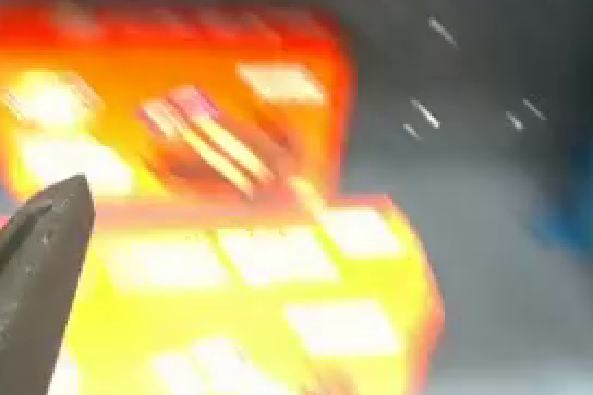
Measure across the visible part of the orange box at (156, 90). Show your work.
Real span ~ 10.9 cm
Edges: (153, 199), (160, 7)
Span in pixels = sqrt((160 - 153)**2 + (199 - 7)**2) = 192 px
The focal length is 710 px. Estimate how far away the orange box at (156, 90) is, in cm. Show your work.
Distance from the camera = focal length * real span / span in pixels = 710 * 10.9 / 192 = 40.3 cm
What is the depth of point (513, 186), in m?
0.490
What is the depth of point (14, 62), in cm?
35.6
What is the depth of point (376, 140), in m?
0.470
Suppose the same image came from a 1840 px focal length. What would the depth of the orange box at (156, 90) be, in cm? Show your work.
Distance from the camera = focal length * real span / span in pixels = 1840 * 10.9 / 192 = 104.5 cm
